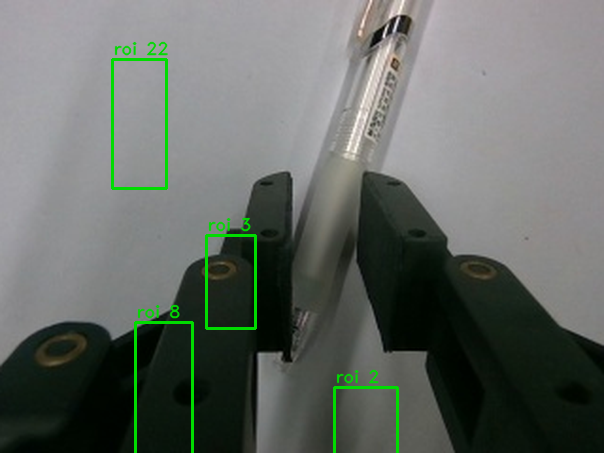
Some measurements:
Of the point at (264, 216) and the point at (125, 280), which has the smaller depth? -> The point at (264, 216) is in front.
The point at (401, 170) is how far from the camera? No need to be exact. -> The camera is 5 inches from the point at (401, 170).
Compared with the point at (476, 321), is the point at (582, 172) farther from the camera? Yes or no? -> yes
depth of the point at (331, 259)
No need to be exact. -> Its depth is about 4 inches.
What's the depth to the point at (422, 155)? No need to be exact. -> That's 5 inches.
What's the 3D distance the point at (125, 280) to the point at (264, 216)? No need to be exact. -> Approximately 2 inches.
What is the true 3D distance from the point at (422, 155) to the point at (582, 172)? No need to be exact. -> About 2 inches, straight-line.
